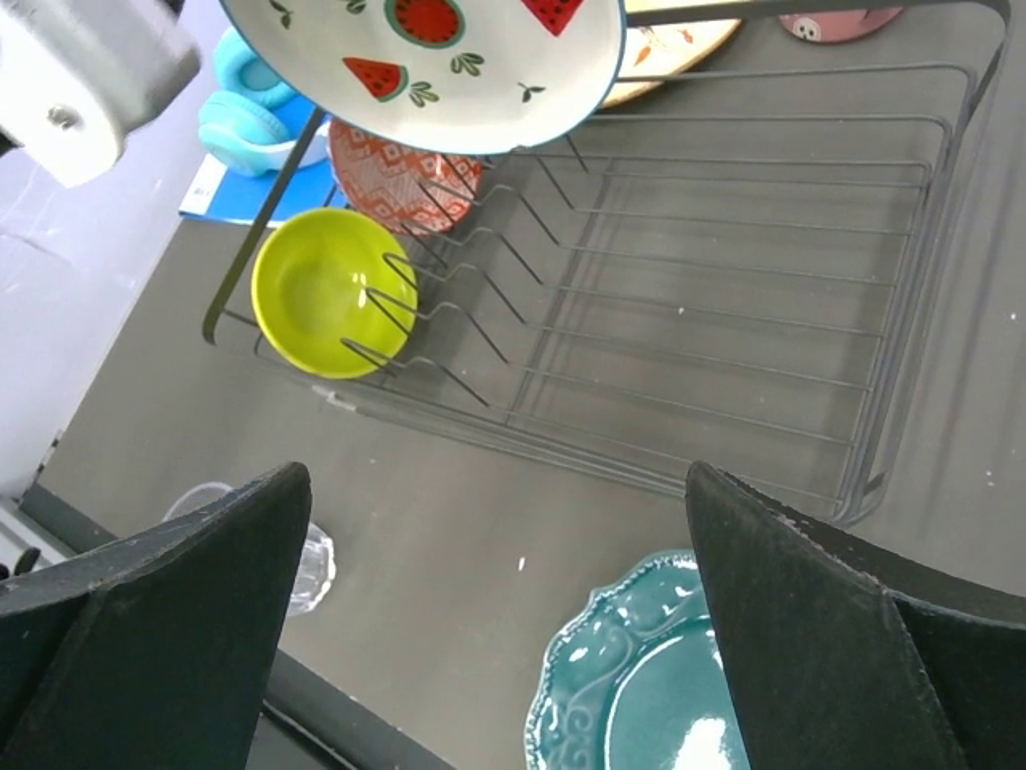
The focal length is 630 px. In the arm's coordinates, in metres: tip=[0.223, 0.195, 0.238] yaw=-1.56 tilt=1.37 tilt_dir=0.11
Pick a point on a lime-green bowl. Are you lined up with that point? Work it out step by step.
Lime-green bowl: pixel (315, 271)
Going straight down, the gripper lands at: (677, 600)
Gap right in the picture ≈ -0.204 m
Gap up in the picture ≈ 0.214 m
Picture right, in the arm's axes = (cos(yaw), sin(yaw)) = (cos(-1.56), sin(-1.56)) = (0.011, -1.000)
Picture up, in the arm's axes = (-sin(yaw), cos(yaw)) = (1.000, 0.011)
Move = gap right × picture right + gap up × picture up = -0.204 × (0.011, -1.000) + 0.214 × (1.000, 0.011) = (0.212, 0.206) m
Goal = tip + move = (0.223, 0.195) + (0.212, 0.206) = (0.435, 0.401) m
Distance to move = √(0.212² + 0.206²) = 0.296 m
Lined up (within 0.02 m)? 0.296 ≥ 0.02, so no
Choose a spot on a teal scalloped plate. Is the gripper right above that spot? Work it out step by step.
Teal scalloped plate: pixel (632, 697)
Going straight down, the gripper lands at: (677, 600)
Gap right in the picture ≈ -0.030 m
Gap up in the picture ≈ -0.044 m
Picture right, in the arm's axes = (cos(yaw), sin(yaw)) = (cos(-1.56), sin(-1.56)) = (0.011, -1.000)
Picture up, in the arm's axes = (-sin(yaw), cos(yaw)) = (1.000, 0.011)
Move = gap right × picture right + gap up × picture up = -0.030 × (0.011, -1.000) + (-0.044) × (1.000, 0.011) = (-0.044, 0.030) m
Goal = tip + move = (0.223, 0.195) + (-0.044, 0.030) = (0.179, 0.225) m
Distance to move = √((-0.044)² + 0.030²) = 0.053 m
Lined up (within 0.02 m)? 0.053 ≥ 0.02, so no
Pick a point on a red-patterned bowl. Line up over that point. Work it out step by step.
Red-patterned bowl: pixel (393, 183)
Going straight down, the gripper lands at: (677, 600)
Gap right in the picture ≈ -0.159 m
Gap up in the picture ≈ 0.292 m
Picture right, in the arm's axes = (cos(yaw), sin(yaw)) = (cos(-1.56), sin(-1.56)) = (0.011, -1.000)
Picture up, in the arm's axes = (-sin(yaw), cos(yaw)) = (1.000, 0.011)
Move = gap right × picture right + gap up × picture up = -0.159 × (0.011, -1.000) + 0.292 × (1.000, 0.011) = (0.290, 0.162) m
Goal = tip + move = (0.223, 0.195) + (0.290, 0.162) = (0.513, 0.357) m
Distance to move = √(0.290² + 0.162²) = 0.332 m
Already lined up (within 0.02 m)? 0.332 ≥ 0.02, so no
